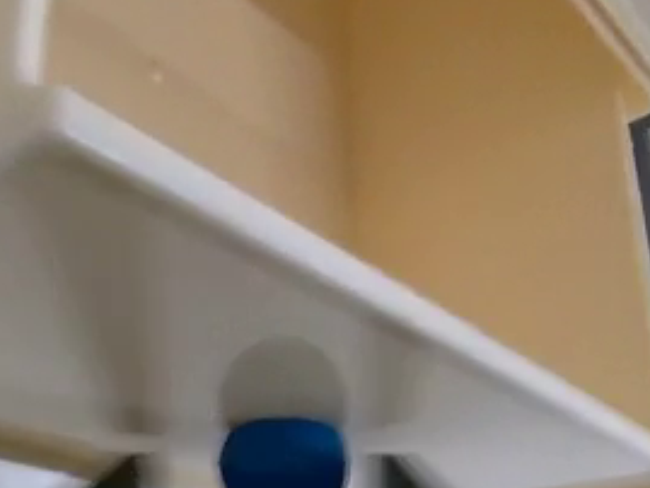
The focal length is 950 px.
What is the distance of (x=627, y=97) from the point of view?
0.691ft

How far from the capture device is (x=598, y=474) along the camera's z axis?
6.51 inches

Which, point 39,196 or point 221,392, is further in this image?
point 221,392

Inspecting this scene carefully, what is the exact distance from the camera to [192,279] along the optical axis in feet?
0.282

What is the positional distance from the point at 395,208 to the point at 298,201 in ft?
0.080

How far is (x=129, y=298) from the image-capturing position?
8.9cm

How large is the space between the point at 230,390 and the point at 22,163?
0.174ft

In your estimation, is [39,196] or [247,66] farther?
[247,66]

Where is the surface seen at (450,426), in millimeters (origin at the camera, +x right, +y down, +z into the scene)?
(18, 26, 135)

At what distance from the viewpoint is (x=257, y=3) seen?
222 mm

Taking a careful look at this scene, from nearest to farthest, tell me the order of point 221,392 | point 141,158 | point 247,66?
1. point 141,158
2. point 221,392
3. point 247,66

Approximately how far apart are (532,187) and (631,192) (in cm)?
2.2

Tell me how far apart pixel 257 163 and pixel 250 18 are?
0.106 feet

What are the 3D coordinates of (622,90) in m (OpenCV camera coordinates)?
(0.063, -0.032, 0.209)

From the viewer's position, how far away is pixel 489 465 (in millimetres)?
158

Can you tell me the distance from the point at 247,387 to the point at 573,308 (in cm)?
10.2

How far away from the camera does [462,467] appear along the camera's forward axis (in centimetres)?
15.9

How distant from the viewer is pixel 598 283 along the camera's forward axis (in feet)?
0.639

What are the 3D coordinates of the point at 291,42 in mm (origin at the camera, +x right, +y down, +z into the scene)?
(-8, -47, 231)

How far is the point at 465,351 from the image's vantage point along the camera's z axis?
0.107m

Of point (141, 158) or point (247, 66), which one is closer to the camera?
point (141, 158)

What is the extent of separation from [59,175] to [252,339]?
35 mm

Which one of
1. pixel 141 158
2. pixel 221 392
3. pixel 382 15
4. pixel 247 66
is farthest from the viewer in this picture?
pixel 382 15
